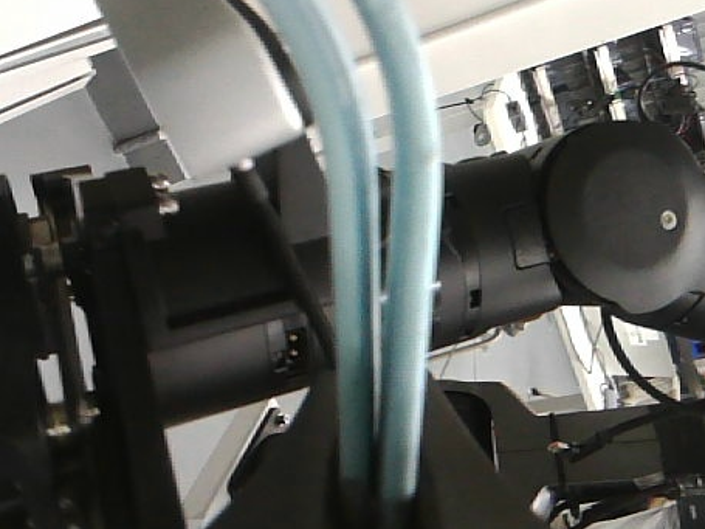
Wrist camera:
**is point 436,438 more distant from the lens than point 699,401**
nope

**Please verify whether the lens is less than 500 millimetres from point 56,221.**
yep

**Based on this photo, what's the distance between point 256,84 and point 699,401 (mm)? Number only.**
321

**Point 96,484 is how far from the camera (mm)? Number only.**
178

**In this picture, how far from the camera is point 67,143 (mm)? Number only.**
1539

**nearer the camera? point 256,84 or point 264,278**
point 256,84

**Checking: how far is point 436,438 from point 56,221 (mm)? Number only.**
149

